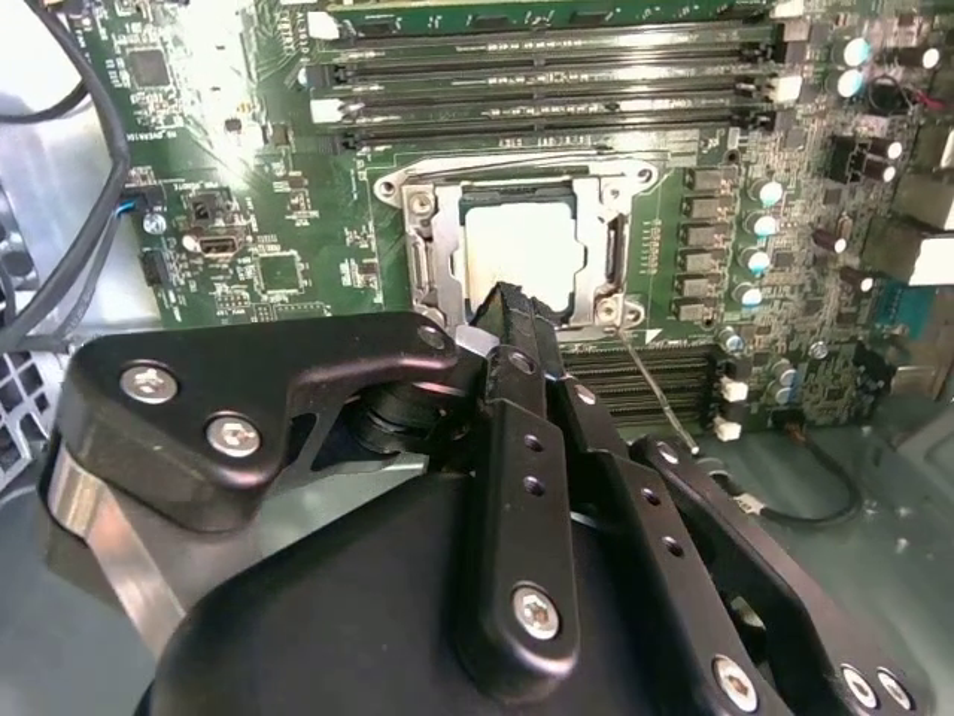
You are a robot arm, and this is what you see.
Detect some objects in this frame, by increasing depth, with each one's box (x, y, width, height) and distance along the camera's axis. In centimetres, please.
1. black cable: [19, 212, 102, 142]; 17.8 cm
2. black cable: [0, 1, 131, 353]; 17.9 cm
3. black ram slot: [340, 21, 434, 31]; 19.1 cm
4. black ram slot: [340, 46, 408, 36]; 19.4 cm
5. black ram slot: [362, 78, 374, 32]; 19.9 cm
6. black cable: [0, 82, 89, 43]; 20.0 cm
7. black ram slot: [344, 110, 404, 39]; 20.6 cm
8. silver cylindrical capacitor: [748, 179, 36, 28]; 21.1 cm
9. silver cylindrical capacitor: [744, 212, 34, 25]; 21.7 cm
10. green computer motherboard: [72, 0, 882, 439]; 22.0 cm
11. black cable: [760, 428, 103, 100]; 22.1 cm
12. silver cylindrical capacitor: [738, 246, 33, 31]; 22.3 cm
13. silver cylindrical capacitor: [732, 282, 31, 25]; 23.0 cm
14. silver cylindrical capacitor: [717, 327, 28, 27]; 24.0 cm
15. silver cylindrical capacitor: [772, 358, 25, 28]; 24.8 cm
16. silver cylindrical capacitor: [766, 382, 27, 24]; 25.3 cm

